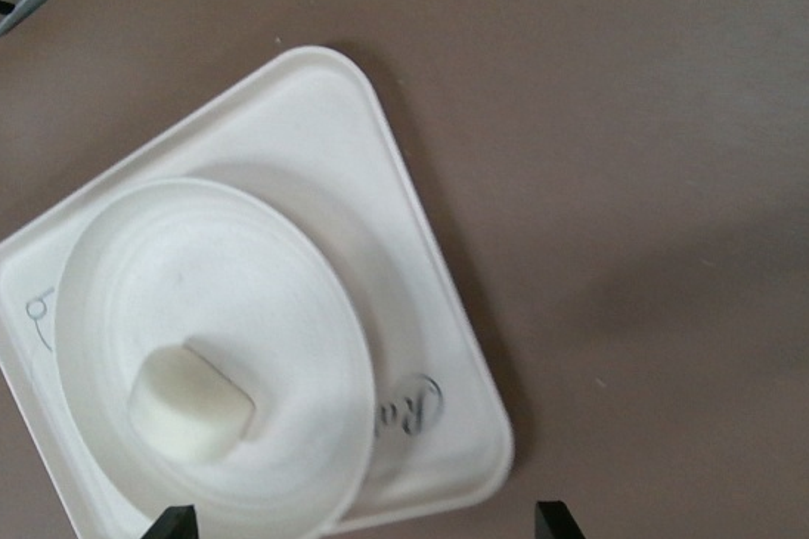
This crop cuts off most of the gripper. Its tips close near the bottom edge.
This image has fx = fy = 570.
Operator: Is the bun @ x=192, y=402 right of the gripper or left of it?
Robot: left
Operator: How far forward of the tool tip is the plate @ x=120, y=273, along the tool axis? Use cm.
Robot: 17.3 cm
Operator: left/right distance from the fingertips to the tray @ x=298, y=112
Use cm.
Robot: left 3.8 cm
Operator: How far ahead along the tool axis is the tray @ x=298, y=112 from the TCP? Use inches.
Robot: 4.7 in
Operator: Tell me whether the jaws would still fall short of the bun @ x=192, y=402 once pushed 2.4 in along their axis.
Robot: yes
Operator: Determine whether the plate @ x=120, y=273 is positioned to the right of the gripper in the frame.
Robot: no
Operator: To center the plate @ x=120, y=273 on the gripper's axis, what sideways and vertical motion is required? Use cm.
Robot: left 15.2 cm, then up 5.8 cm
